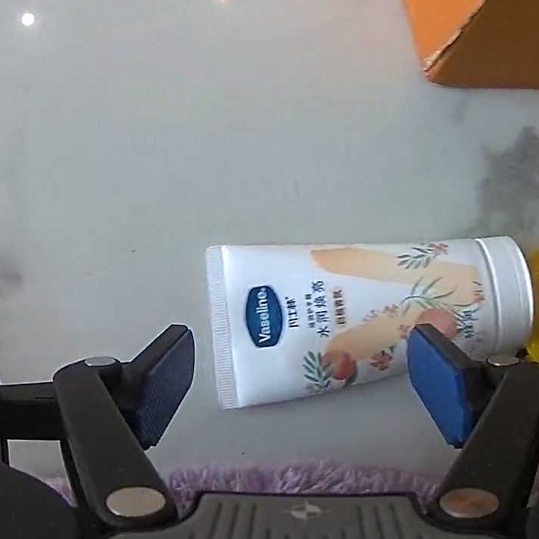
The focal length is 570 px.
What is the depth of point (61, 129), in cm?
20.8
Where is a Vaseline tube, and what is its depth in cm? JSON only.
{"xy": [300, 319], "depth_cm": 17.3}
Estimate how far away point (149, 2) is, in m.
0.23
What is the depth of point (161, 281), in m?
0.20
